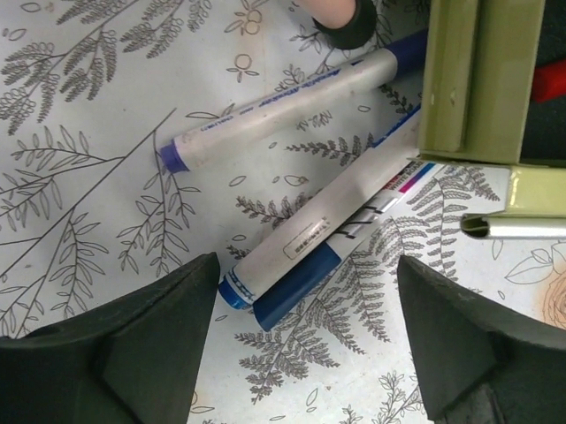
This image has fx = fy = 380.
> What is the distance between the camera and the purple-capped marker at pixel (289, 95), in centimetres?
about 13.8 cm
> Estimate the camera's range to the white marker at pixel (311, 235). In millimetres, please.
about 144 mm
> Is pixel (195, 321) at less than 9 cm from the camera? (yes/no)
no
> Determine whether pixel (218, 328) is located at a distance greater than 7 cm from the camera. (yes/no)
yes
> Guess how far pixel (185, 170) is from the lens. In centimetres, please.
about 14.3 cm
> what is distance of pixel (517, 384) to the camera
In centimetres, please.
about 6.0 cm
